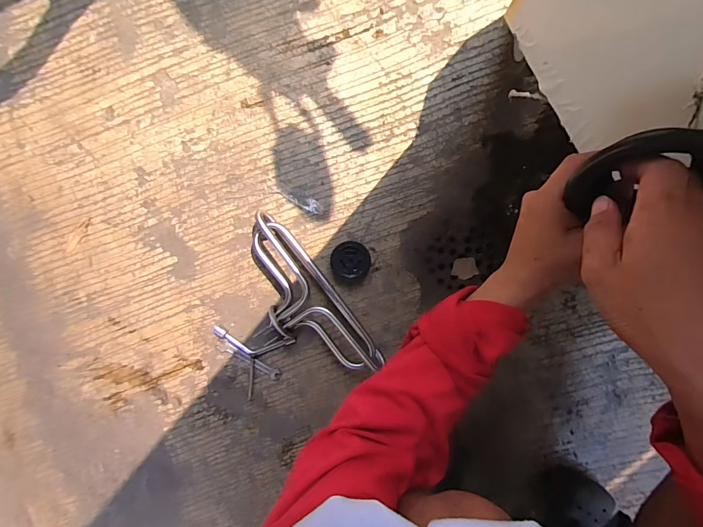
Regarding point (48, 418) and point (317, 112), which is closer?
point (317, 112)

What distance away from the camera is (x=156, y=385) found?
2.111 ft

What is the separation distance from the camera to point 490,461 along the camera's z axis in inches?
25.29

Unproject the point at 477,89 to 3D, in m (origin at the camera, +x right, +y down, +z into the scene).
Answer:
(0.199, -0.275, 0.585)

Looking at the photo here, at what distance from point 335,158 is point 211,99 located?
0.220m

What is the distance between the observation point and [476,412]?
2.118 feet

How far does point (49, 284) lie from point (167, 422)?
0.317m

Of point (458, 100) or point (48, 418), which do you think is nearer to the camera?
point (458, 100)

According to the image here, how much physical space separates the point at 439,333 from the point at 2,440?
852mm

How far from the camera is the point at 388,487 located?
0.320 metres

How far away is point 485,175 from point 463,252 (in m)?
0.132

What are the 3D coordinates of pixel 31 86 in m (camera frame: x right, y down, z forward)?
(-0.505, -0.279, 0.584)

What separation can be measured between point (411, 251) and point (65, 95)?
61.3 cm

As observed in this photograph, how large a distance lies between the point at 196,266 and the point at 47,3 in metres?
0.462

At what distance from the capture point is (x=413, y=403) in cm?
35.9

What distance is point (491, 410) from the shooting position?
0.643 metres

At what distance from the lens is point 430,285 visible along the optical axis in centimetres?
63.4

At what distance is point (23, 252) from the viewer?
0.626 m

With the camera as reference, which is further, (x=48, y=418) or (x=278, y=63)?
(x=48, y=418)

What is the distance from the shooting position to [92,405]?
656 mm

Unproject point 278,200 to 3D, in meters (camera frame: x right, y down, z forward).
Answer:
(-0.121, -0.104, 0.609)
